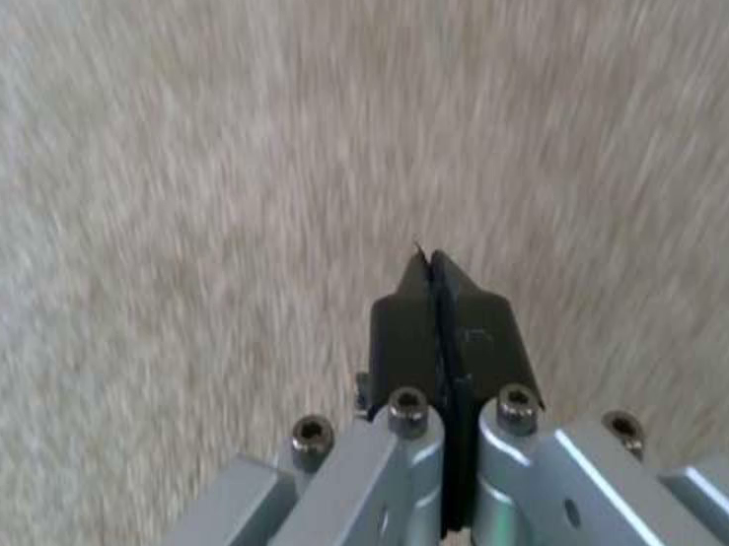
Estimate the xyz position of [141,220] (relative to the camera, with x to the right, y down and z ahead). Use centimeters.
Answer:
(-7.9, -1.4, 17.2)

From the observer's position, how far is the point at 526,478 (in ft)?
0.279

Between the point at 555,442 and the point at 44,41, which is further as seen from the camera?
the point at 44,41

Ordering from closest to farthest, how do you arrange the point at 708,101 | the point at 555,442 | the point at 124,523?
the point at 555,442
the point at 708,101
the point at 124,523

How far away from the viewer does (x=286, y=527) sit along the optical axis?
0.066m

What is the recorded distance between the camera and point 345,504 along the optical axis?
0.070m

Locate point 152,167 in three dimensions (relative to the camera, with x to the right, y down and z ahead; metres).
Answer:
(-0.075, -0.028, 0.171)

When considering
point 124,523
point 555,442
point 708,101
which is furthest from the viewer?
point 124,523

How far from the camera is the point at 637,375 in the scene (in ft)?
0.422

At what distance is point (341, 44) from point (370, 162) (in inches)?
1.22

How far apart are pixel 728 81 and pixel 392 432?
121mm

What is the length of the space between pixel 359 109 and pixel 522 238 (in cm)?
6.0

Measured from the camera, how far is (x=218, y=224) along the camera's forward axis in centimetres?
16.4

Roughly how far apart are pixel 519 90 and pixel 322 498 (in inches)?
4.36

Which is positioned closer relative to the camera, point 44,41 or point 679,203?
point 679,203

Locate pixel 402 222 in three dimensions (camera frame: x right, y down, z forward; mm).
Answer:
(12, -12, 148)

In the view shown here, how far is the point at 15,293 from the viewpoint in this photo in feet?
0.608

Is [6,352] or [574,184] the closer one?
[574,184]

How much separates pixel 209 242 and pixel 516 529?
0.393 feet

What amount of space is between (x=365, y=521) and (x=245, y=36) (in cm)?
13.6

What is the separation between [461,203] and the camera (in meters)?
0.144

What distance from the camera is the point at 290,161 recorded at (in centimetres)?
15.8

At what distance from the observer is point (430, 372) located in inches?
4.04
